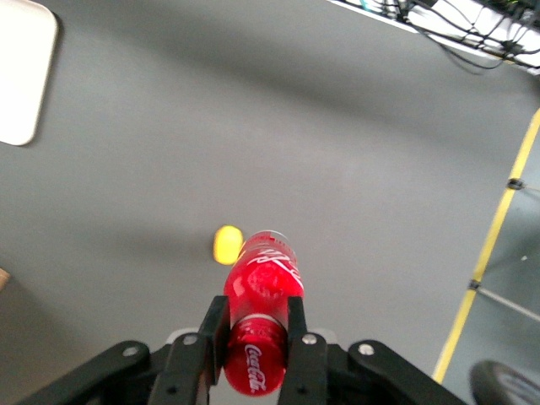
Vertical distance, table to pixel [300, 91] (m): 0.00
